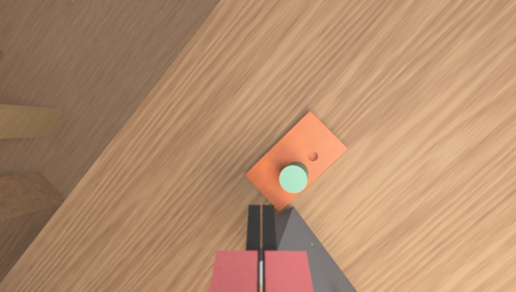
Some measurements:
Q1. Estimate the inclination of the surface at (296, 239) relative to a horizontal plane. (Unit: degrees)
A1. 90

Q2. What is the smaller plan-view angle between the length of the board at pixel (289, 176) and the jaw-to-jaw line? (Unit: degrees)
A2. 45

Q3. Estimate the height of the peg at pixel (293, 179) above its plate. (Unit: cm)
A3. 5.7

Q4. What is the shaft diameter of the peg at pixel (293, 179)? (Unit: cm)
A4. 3.9

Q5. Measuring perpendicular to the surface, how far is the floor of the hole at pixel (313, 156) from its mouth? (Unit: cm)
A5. 1.0

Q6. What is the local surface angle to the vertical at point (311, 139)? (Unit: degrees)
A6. 90

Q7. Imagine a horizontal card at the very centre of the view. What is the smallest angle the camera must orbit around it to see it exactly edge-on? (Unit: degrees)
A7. 78

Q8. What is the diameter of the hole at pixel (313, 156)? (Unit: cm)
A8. 1.6

